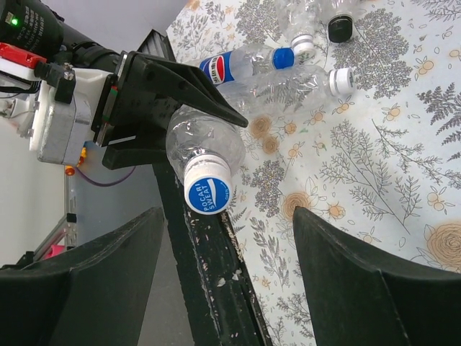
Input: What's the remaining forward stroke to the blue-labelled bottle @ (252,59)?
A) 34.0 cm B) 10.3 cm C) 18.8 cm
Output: A
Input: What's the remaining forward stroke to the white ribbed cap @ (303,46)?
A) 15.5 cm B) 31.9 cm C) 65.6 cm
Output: B
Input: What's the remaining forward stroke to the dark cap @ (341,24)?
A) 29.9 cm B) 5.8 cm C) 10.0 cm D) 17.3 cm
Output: A
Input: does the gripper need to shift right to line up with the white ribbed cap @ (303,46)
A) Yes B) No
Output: A
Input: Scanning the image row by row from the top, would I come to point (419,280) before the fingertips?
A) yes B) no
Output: B
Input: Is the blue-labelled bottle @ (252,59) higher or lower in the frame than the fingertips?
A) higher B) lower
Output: A
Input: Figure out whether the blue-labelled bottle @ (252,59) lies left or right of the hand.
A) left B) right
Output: B
